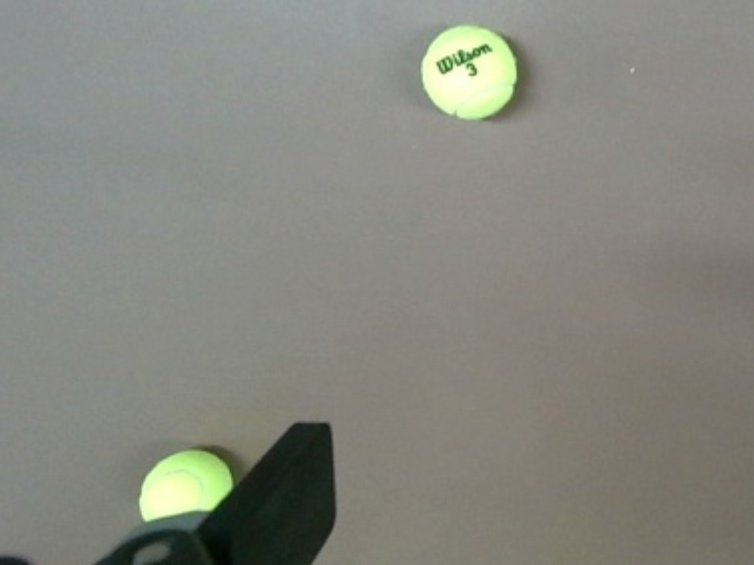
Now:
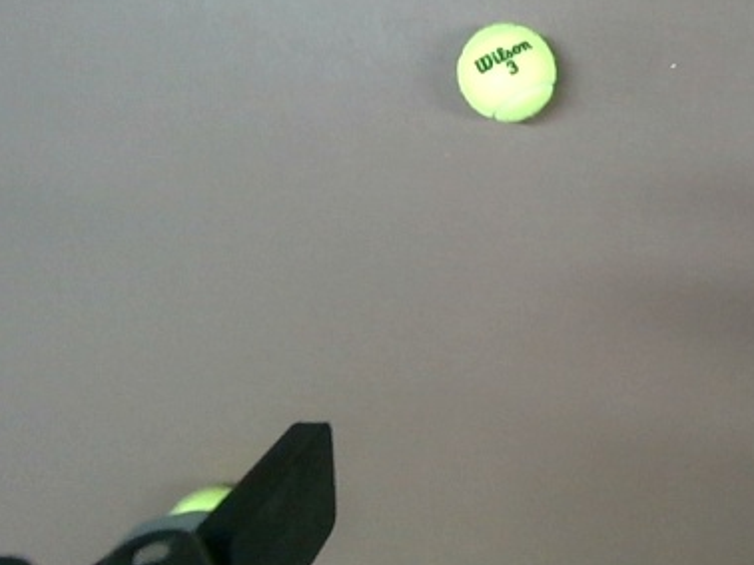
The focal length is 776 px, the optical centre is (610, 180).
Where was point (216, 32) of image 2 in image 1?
[196, 23]
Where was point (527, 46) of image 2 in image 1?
[487, 49]
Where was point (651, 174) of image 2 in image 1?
[608, 173]
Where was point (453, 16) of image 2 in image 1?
[422, 15]
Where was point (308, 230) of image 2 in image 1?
[280, 214]
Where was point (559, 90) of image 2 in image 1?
[520, 90]
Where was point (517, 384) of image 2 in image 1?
[475, 366]
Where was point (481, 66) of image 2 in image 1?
[442, 67]
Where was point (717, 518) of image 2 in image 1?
[661, 499]
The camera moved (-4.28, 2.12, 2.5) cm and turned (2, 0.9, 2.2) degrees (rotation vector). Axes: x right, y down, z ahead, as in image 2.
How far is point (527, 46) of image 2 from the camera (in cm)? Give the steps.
In image 1: (487, 49)
Lens distortion: small
Without the rotation = (487, 49) rotated by (-2, -0.9, -2.2) degrees = (471, 81)
Shift in x = 471 − 527 = -56 px
Pixels from centre = 471 − 610 = -139 px
Depth = (focal length × move right − pixels from centre × move ahead) / shift = (776 × (-4.28) − (-139) × 2.5) / (-56) = (-3321.28 − (-347.5)) / (-56) = -2973.78 / (-56) = 53.1 cm
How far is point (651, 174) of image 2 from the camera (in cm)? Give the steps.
In image 1: (608, 173)
Lens distortion: small
Without the rotation = (608, 173) rotated by (-2, -0.9, -2.2) degrees = (596, 200)
Shift in x = 596 − 651 = -55 px
Pixels from centre = 596 − 610 = -14 px
Depth = (focal length × move right − pixels from centre × move ahead) / shift = (776 × (-4.28) − (-14) × 2.5) / (-55) = (-3321.28 − (-35)) / (-55) = -3286.28 / (-55) = 59.8 cm
